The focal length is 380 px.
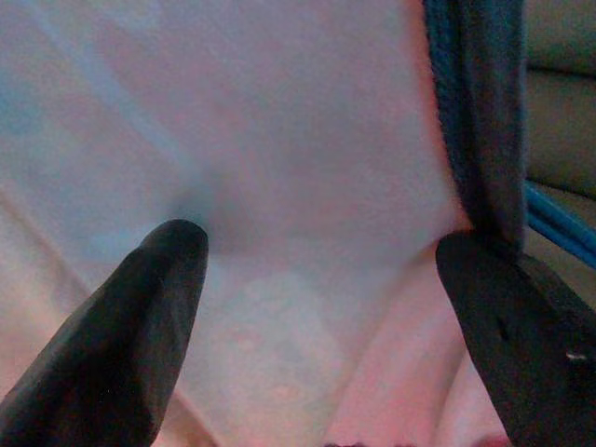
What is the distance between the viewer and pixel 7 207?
0.098 meters

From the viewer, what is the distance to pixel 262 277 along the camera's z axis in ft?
0.365

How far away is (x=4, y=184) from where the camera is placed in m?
0.094

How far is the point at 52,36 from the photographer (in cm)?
7.8

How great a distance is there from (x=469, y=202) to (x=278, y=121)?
0.047 meters

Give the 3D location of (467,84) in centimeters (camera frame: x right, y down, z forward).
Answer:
(3.0, -2.5, 6.6)

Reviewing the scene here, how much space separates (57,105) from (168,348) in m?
0.062

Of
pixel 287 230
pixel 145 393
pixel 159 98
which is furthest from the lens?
pixel 287 230

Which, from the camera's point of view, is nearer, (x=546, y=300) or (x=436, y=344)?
(x=546, y=300)

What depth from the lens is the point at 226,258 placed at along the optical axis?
10.8cm

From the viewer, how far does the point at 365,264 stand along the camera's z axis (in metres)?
0.103

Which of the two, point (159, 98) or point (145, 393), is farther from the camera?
point (159, 98)

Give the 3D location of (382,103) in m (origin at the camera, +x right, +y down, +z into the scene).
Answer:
(0.017, -0.024, 0.076)

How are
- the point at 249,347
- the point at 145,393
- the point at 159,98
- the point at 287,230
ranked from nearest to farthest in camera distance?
the point at 145,393 → the point at 159,98 → the point at 287,230 → the point at 249,347

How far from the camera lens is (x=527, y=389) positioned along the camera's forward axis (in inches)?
2.57

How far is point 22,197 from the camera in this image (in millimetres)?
97

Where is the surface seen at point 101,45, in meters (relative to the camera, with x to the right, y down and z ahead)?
(-0.041, -0.036, 0.076)

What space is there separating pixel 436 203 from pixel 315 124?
0.110 ft

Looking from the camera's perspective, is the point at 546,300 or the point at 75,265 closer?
the point at 546,300

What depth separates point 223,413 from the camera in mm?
151

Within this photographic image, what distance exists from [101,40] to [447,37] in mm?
67

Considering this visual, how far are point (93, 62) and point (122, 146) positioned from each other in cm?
1.9

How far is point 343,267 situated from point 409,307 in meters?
0.022
